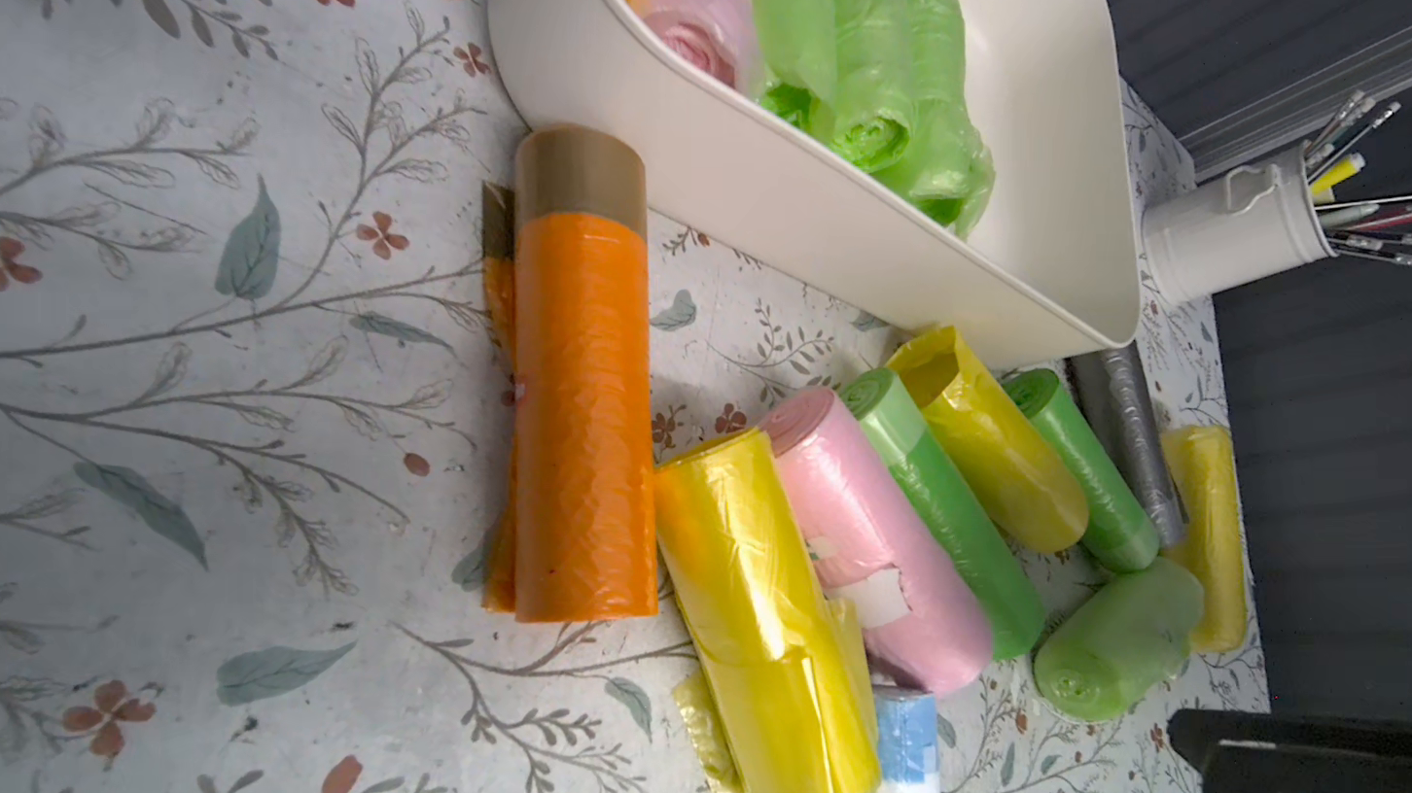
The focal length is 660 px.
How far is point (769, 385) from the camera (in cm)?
29.5
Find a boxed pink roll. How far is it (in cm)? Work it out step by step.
Location: (882, 562)
Opposite edges: (776, 409), (963, 685)
Size in the image = sqrt((963 - 776)^2 + (685 - 409)^2) = 333 px
Actual size: about 13.6 cm
Distance = focal length * actual size / size in the image = 660 * 13.6 / 333 = 27.0 cm
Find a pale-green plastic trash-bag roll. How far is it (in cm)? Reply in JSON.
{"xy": [940, 173], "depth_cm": 31.7}
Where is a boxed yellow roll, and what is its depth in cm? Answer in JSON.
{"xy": [779, 647], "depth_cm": 21.5}
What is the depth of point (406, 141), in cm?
21.5
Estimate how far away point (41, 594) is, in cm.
14.9
